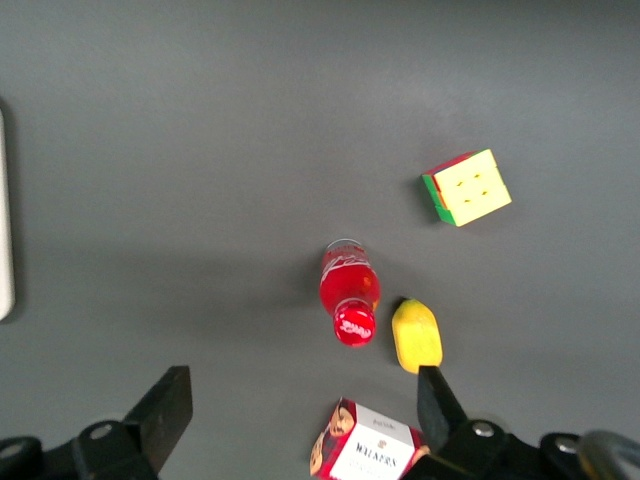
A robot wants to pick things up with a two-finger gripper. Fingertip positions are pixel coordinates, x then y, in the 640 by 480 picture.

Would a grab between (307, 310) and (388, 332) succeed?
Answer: Yes

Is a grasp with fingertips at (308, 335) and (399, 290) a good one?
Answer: Yes

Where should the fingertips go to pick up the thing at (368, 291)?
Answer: [[316, 309], [383, 295]]

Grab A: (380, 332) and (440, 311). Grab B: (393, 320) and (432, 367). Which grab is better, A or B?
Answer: A

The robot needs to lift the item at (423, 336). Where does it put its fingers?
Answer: [[382, 334], [441, 322]]

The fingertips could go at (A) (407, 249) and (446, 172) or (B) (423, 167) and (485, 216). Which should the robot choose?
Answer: B

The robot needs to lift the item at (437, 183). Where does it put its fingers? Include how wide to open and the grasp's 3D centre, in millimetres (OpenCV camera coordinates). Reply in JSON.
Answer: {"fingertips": [[440, 226], [480, 147]], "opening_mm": 89, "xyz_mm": [139, -55, 396]}

